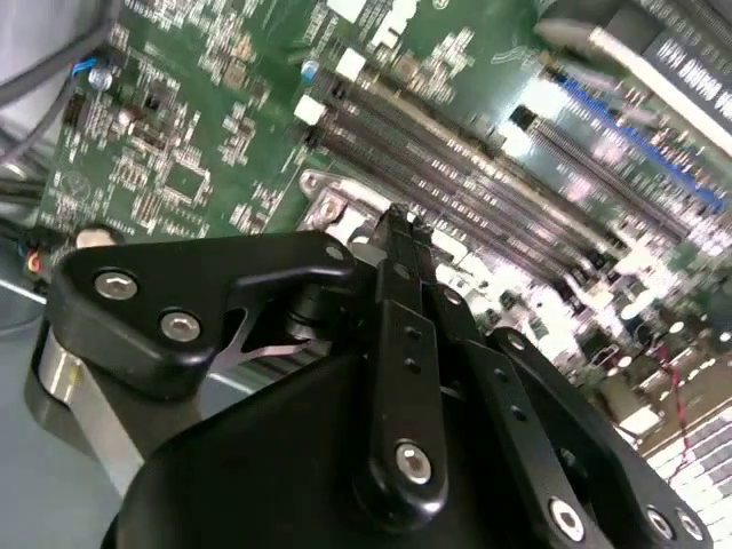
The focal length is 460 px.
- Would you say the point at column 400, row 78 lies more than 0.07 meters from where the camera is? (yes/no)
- Yes.
